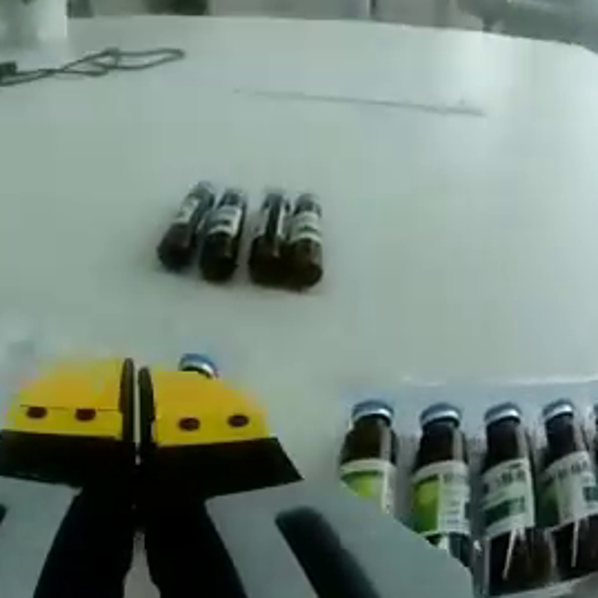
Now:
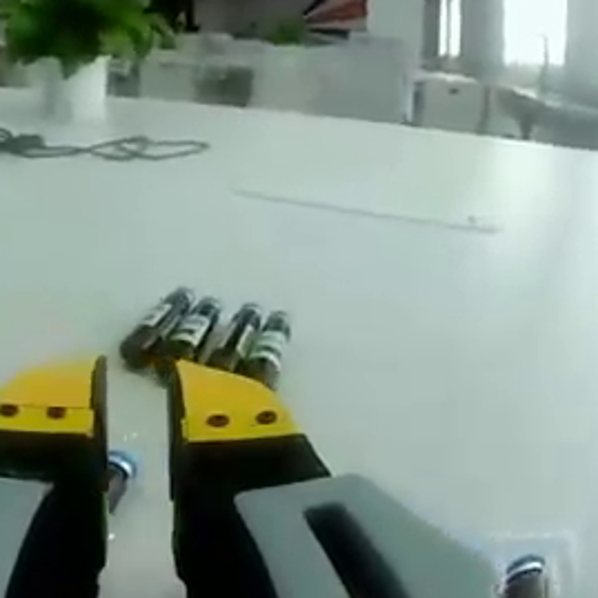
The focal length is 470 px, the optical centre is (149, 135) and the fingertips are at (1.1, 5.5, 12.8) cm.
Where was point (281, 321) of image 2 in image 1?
[310, 202]
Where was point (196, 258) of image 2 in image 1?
[204, 153]
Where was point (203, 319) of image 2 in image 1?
[234, 208]
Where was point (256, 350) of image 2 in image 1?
[296, 232]
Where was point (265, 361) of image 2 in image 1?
[308, 241]
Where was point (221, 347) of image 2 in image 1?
[261, 234]
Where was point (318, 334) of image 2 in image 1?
[346, 213]
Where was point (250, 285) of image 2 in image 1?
[266, 172]
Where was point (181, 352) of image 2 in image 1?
[220, 245]
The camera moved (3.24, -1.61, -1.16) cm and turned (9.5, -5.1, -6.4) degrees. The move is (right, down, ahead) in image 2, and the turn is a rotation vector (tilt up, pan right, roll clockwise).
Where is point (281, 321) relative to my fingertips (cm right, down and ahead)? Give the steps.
In image 1: (310, 202)
Lens distortion: noticeable, but triangulation still works here
With the camera's turn undone = (310, 202) rotated by (-9.5, 5.1, 6.4) degrees = (353, 310)
Parallax in x = 353 - 281 = 72 px
Pixels from centre = 353 - 149 = 204 px
Depth = (focal length × move right - pixels from centre × move ahead) / parallax = (470 × 3.24 - 204 × (-1.16)) / 72 = (1522.8 - (-236.64)) / 72 = 1759.44 / 72 = 24.4 cm
Right of the camera ≈ 7.4 cm
Down from the camera ≈ 10.5 cm
Offset = (right, down, depth) - fingertips = (7.4, 10.5, 24.4) - (1.1, 5.5, 12.8) = (6.3, 5.0, 11.6) cm
Between the fingers? no
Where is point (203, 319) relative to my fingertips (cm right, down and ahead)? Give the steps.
In image 1: (234, 208)
Lens distortion: small
With the camera's turn undone = (234, 208) rotated by (-9.5, 5.1, 6.4) degrees = (269, 305)
Parallax in x = 269 - 203 = 66 px
Pixels from centre = 269 - 149 = 120 px
Depth = (focal length × move right - pixels from centre × move ahead) / parallax = (470 × 3.24 - 120 × (-1.16)) / 66 = (1522.8 - (-139.2)) / 66 = 1662 / 66 = 25.2 cm
Right of the camera ≈ 3.0 cm
Down from the camera ≈ 10.4 cm
Offset = (right, down, depth) - fingertips = (3.0, 10.4, 25.2) - (1.1, 5.5, 12.8) = (1.9, 4.9, 12.4) cm
Between the fingers? no
